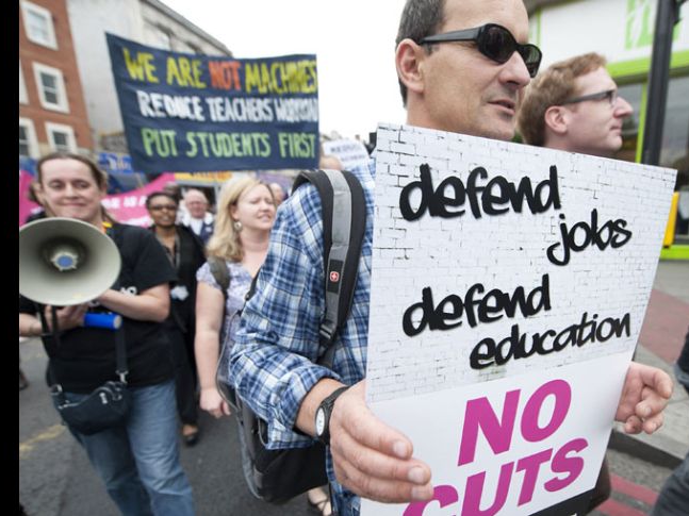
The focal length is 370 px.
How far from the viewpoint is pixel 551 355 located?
774mm

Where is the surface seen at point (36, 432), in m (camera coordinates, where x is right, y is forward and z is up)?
(-2.63, 3.31, -1.50)

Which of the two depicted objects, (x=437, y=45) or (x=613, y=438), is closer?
(x=437, y=45)

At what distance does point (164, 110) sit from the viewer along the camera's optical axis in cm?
366

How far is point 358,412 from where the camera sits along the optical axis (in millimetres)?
599

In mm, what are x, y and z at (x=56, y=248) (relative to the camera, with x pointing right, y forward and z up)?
(-1232, 1658, 41)

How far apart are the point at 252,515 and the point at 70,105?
1896 centimetres

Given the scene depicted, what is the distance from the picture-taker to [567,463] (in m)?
0.89

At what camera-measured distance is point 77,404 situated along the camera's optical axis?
1.60 meters

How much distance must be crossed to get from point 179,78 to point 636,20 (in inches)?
325

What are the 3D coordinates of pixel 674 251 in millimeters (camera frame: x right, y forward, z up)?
(6953, 7452, 135)

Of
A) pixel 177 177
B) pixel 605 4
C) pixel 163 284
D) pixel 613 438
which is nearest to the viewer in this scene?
pixel 163 284

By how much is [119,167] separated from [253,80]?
15257 millimetres

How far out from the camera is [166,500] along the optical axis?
71.7 inches

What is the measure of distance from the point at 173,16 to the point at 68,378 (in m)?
1.56

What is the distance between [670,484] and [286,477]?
1818 millimetres

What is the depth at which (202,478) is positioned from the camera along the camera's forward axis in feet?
8.66

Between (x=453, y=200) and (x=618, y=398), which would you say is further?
(x=618, y=398)

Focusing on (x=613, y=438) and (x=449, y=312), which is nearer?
(x=449, y=312)

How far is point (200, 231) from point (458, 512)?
4063 mm

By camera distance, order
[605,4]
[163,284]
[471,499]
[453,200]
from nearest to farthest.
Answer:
[453,200] < [471,499] < [163,284] < [605,4]

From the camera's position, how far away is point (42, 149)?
49.3ft

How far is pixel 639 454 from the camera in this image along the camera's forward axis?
246 cm
